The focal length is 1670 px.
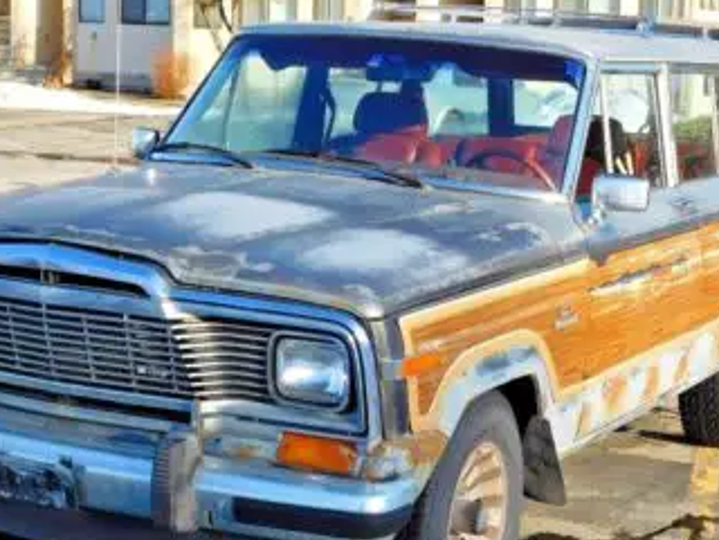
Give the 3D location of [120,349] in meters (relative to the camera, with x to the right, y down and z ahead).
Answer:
(-0.70, 0.23, 4.92)

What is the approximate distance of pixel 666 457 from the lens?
7.90m

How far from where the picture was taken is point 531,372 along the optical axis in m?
5.45

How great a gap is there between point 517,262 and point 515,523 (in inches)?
34.7

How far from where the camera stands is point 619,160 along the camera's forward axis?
256 inches

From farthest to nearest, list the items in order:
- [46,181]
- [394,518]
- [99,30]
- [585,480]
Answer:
[99,30] → [46,181] → [585,480] → [394,518]

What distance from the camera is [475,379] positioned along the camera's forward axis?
512 centimetres

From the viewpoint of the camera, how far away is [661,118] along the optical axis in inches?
272

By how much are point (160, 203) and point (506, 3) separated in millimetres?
32017

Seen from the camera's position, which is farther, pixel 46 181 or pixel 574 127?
pixel 46 181

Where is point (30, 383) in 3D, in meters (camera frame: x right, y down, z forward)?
(-1.00, 0.34, 5.11)

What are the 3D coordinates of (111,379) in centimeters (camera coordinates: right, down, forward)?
(-73, 32, 496)

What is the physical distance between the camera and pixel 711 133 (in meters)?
7.47

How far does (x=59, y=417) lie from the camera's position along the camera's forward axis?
5086 millimetres

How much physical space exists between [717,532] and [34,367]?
3045mm

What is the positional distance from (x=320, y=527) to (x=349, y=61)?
2.44m

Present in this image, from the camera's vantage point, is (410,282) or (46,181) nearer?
(410,282)

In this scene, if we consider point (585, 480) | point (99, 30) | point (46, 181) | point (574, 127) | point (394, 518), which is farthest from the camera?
point (99, 30)

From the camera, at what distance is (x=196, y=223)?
517 cm

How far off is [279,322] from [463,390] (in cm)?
67

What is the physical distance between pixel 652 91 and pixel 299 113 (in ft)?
4.88

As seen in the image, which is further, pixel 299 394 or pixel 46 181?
pixel 46 181

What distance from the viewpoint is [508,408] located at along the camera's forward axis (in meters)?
5.40
